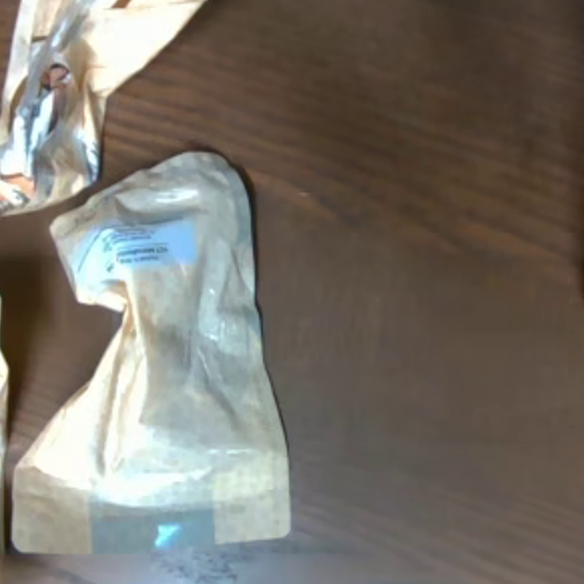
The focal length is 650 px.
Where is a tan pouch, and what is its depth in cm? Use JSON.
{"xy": [151, 470], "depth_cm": 35.9}
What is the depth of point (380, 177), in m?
0.386
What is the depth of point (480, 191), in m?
0.381
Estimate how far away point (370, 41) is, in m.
0.391
